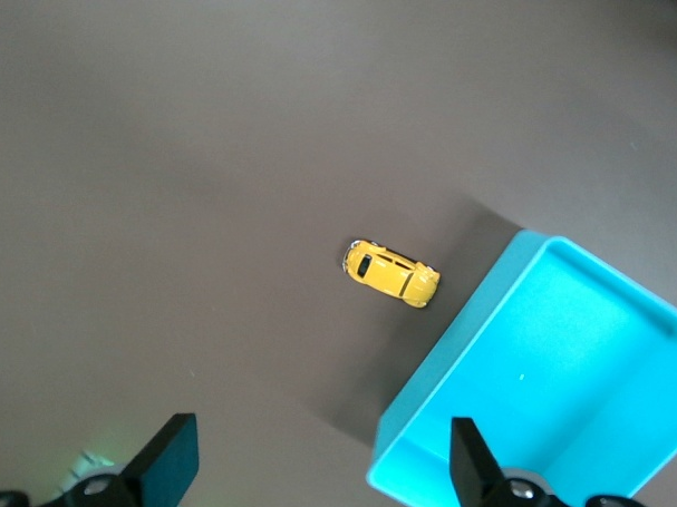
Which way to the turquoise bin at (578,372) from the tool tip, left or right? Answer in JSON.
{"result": "right"}
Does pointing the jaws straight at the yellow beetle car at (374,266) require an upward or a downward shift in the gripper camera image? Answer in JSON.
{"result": "up"}
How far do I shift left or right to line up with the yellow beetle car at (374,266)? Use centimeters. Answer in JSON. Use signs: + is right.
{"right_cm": 3}
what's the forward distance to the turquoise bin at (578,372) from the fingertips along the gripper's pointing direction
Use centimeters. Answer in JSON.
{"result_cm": 34}
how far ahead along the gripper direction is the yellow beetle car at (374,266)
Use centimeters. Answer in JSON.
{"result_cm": 31}
